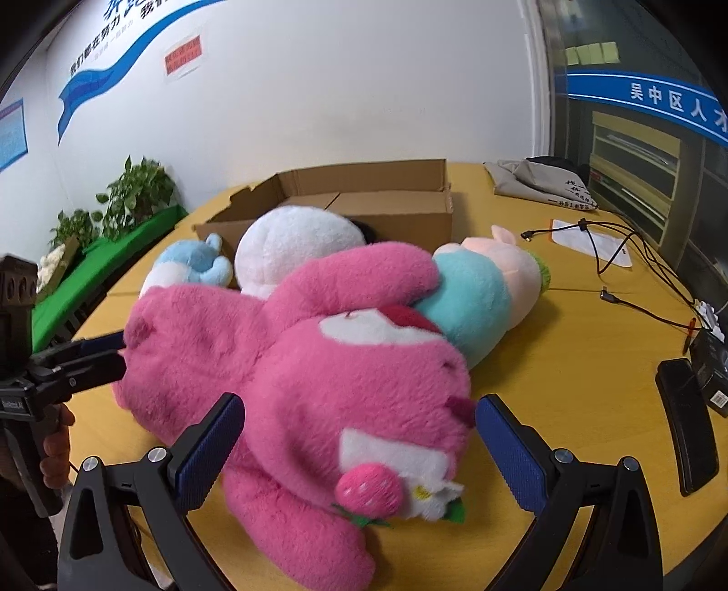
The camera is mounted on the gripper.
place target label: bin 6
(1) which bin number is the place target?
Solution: The place target is bin 6.
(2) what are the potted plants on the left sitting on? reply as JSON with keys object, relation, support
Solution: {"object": "potted plants", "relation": "on", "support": "green surface"}
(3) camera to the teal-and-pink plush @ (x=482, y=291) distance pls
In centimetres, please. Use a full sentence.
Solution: The estimated depth of the teal-and-pink plush @ (x=482, y=291) from the camera is 20.5 cm.
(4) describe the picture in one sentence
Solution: A gripper's jaws are around a big pink plush toy, with more plush toys, an open cardboard box, a grey cloth item and some cables behind it.
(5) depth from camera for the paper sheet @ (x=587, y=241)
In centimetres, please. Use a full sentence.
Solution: The range from the camera to the paper sheet @ (x=587, y=241) is 39.2 cm.
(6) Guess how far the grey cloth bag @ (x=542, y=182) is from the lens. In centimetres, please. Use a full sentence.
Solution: The grey cloth bag @ (x=542, y=182) lies at roughly 57.1 cm from the camera.
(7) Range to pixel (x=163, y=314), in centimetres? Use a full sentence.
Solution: The distance between the camera and pixel (x=163, y=314) comes out to 17.1 cm.
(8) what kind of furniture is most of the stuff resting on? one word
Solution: Table
